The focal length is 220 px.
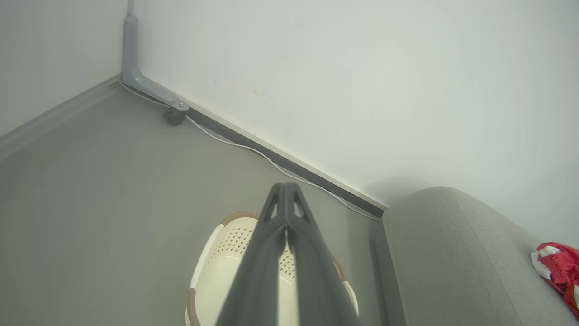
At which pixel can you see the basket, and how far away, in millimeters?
(212,272), 487 millimeters

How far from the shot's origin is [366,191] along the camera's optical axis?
90.9 cm

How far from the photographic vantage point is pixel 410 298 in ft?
1.79

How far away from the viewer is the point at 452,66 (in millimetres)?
561

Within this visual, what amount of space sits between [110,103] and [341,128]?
0.73 m

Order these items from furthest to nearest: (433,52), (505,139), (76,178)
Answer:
(505,139), (433,52), (76,178)

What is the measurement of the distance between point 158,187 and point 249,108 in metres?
0.37

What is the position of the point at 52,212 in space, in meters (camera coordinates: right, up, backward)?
(-0.485, -0.080, -0.419)

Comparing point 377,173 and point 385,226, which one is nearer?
point 385,226

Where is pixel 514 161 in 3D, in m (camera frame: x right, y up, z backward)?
(0.745, 0.035, -0.705)

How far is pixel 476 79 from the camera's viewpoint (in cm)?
56.9

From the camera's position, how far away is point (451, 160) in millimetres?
746

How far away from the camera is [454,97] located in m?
0.61

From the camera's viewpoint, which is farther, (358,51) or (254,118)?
(254,118)

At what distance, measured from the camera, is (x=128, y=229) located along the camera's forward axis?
0.47 m

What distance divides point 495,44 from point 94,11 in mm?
938

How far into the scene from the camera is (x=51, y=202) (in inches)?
16.90

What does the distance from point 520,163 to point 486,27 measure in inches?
19.22
